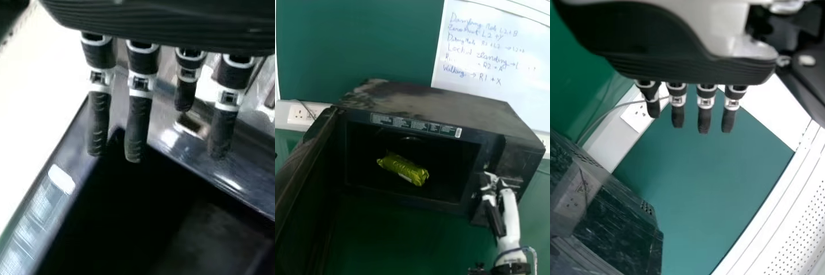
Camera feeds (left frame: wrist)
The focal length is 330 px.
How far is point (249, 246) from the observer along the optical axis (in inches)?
18.31

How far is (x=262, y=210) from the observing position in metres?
0.191

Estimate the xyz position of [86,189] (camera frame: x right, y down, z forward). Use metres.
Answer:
(-0.039, 0.040, 0.243)

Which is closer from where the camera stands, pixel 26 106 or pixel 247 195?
pixel 247 195

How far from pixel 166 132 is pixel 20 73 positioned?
0.779m

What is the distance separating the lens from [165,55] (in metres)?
0.204

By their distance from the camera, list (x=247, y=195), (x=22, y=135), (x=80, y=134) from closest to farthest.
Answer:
(x=247, y=195), (x=80, y=134), (x=22, y=135)

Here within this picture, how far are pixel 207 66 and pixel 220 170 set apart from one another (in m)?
0.067

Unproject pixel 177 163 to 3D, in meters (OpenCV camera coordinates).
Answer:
(0.027, 0.018, 0.220)

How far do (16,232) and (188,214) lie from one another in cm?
31.7

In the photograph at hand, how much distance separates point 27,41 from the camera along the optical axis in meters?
0.905

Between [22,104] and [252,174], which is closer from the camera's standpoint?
[252,174]

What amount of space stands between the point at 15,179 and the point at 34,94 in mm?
235

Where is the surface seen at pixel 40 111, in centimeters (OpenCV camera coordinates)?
(-26.1, -6.6, 85.3)

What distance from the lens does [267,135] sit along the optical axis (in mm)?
172

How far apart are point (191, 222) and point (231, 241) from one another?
0.230 feet

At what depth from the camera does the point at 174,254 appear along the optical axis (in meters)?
0.508

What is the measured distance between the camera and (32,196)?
0.824 ft

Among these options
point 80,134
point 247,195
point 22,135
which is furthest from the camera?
point 22,135

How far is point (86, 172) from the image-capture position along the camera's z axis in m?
0.240

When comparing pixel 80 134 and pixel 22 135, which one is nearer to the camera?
pixel 80 134

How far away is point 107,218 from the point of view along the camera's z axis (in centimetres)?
29.8
